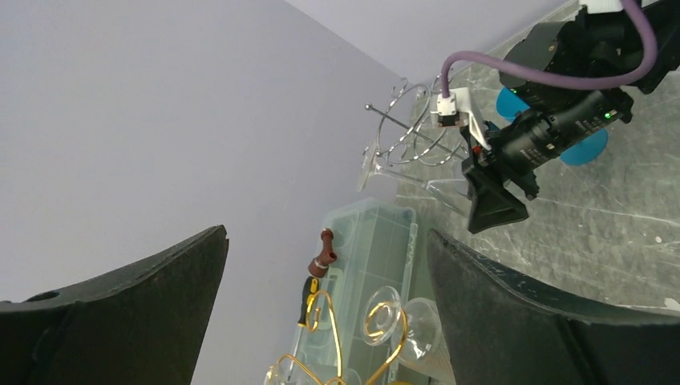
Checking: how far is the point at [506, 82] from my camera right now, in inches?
12.7
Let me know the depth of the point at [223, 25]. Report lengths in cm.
81.5
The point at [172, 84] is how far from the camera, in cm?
73.2
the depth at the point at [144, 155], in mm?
680
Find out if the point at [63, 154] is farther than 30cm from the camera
Yes
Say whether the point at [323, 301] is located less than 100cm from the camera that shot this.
Yes
